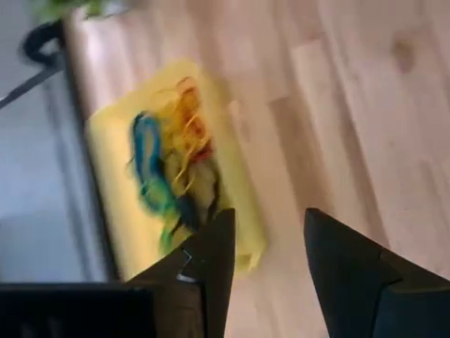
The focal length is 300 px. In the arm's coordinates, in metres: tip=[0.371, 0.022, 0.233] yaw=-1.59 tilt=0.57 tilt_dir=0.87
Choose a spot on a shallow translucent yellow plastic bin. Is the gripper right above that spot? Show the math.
Shallow translucent yellow plastic bin: pixel (134, 225)
Going straight down, the gripper lands at: (358, 189)
Offset right in the picture ≈ -0.294 m
Offset up in the picture ≈ -0.058 m
Picture right, in the arm's axes = (cos(yaw), sin(yaw)) = (cos(-1.59), sin(-1.59)) = (-0.019, -1.000)
Picture up, in the arm's axes = (-sin(yaw), cos(yaw)) = (1.000, -0.019)
Move = offset right × picture right + offset up × picture up = -0.294 × (-0.019, -1.000) + (-0.058) × (1.000, -0.019) = (-0.052, 0.295) m
Goal = tip + move = (0.371, 0.022) + (-0.052, 0.295) = (0.319, 0.317) m
Distance to move = √((-0.052)² + 0.295²) = 0.300 m
Lined up (within 0.02 m)? 0.300 ≥ 0.02, so no
